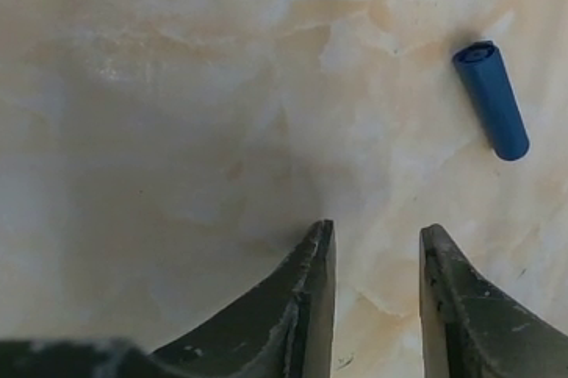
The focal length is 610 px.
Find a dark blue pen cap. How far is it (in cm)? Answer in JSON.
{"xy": [492, 99], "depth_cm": 17.1}
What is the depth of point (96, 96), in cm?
10.7
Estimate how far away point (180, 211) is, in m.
0.125
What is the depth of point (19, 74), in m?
0.098
